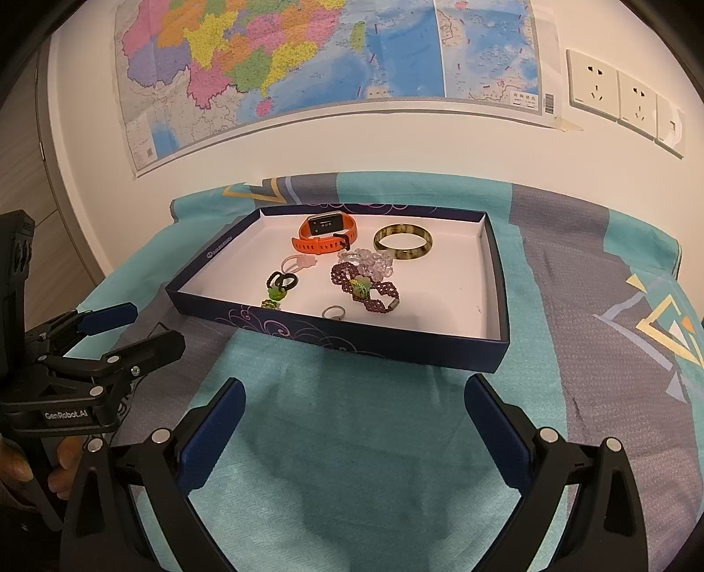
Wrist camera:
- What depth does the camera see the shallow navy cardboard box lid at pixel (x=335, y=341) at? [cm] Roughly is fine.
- Around 18cm
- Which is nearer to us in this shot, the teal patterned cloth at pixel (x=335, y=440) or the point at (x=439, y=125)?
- The teal patterned cloth at pixel (x=335, y=440)
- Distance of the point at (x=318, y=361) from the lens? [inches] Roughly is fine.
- Around 7in
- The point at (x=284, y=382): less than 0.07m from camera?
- No
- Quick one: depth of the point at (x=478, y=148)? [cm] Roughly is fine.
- Around 29cm
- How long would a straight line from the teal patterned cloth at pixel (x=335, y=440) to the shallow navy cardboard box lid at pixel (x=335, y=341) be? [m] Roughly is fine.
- Around 0.07m
